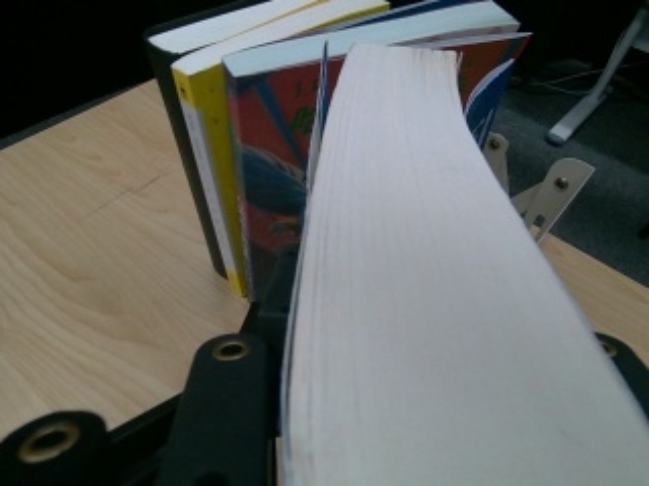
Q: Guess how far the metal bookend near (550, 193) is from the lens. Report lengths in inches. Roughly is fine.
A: Close to 12 in.
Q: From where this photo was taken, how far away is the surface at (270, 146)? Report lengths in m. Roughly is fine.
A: Maybe 0.24 m.
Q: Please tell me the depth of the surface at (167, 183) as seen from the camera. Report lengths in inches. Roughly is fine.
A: It's about 19 in away.
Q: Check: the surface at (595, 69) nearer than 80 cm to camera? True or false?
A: false
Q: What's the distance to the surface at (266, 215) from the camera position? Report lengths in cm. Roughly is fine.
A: Estimated at 28 cm.
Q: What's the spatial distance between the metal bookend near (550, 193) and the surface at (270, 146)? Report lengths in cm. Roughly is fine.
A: 19 cm
